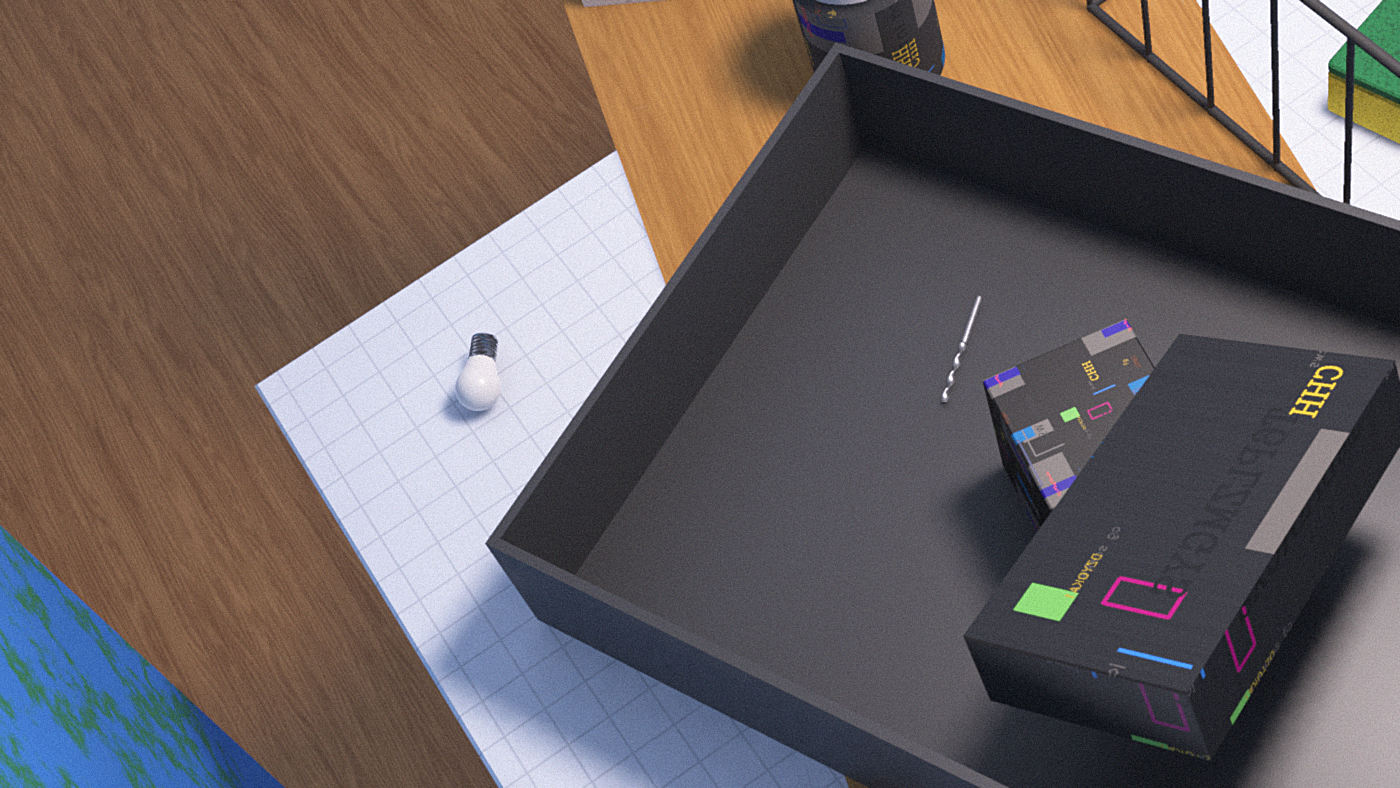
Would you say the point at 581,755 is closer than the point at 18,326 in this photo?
Yes

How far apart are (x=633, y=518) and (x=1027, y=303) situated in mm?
211

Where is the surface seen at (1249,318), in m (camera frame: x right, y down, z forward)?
(0.250, -0.034, 0.941)

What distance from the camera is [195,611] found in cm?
183.5

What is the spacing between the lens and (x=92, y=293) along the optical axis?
2072mm

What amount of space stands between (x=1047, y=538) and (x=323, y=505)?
1167 millimetres

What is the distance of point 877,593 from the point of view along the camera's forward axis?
2.995 ft

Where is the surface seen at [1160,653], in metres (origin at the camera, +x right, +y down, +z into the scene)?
(0.162, 0.091, 0.730)

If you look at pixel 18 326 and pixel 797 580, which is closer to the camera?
pixel 797 580

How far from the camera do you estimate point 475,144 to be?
2.05m

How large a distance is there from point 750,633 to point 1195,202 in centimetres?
27.7

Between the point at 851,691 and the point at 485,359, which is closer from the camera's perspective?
the point at 851,691

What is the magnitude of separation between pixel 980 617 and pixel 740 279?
0.27 meters

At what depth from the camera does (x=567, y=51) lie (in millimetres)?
2091

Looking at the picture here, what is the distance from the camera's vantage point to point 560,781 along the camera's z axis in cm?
90.7

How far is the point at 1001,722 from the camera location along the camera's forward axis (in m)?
0.87

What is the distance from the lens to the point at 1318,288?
93.0cm
